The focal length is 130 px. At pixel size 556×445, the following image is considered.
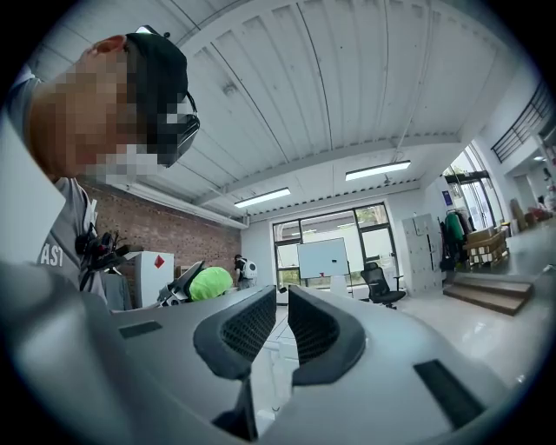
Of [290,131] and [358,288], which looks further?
[358,288]

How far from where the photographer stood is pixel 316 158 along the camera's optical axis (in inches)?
78.94

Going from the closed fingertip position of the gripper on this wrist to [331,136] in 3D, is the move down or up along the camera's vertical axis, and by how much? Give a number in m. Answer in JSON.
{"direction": "up", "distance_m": 1.337}

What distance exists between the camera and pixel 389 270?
2.739 m

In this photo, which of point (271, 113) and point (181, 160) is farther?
point (181, 160)

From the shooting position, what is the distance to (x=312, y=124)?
4.865ft

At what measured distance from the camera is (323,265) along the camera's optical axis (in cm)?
334.2

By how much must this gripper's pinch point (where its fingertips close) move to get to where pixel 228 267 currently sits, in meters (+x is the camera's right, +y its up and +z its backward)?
(-1.557, -1.335, -3.764)

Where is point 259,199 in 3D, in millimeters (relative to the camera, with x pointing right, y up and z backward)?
(-379, 468, -2533)

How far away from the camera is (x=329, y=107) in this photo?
1220 mm

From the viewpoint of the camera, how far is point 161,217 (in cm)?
231.3

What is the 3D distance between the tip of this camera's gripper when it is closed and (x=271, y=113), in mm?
1827

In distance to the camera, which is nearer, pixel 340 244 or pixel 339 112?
pixel 339 112

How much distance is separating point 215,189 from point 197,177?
48.3 cm

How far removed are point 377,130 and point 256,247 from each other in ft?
13.810

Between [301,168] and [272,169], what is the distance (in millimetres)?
537

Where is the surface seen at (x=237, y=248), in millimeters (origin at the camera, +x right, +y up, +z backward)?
(-1413, -860, -4365)

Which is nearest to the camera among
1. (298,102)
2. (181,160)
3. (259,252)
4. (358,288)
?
(298,102)

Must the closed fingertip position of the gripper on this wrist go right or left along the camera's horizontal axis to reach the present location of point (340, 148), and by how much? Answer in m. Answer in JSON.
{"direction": "right", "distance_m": 1.008}

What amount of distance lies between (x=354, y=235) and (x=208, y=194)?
3.964 metres

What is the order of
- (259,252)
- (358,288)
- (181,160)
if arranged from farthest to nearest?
(259,252) → (358,288) → (181,160)

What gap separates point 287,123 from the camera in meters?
1.469

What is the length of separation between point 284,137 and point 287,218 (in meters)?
2.714

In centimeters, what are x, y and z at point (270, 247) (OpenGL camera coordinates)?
(-25.4, -76.6, -411.8)

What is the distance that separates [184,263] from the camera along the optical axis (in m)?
2.654

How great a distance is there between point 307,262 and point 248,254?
195.2 centimetres

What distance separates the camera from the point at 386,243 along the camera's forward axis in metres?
3.007
